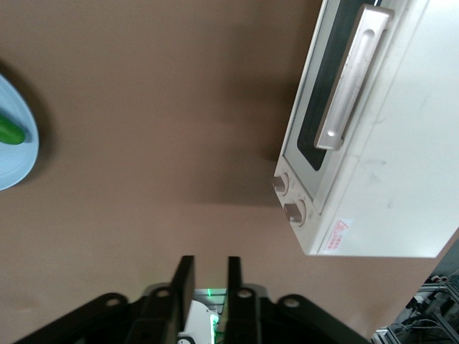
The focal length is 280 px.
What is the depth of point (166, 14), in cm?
36.7
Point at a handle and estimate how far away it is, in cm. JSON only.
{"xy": [374, 19], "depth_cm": 23.4}
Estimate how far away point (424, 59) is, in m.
0.241
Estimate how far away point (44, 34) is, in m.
0.356
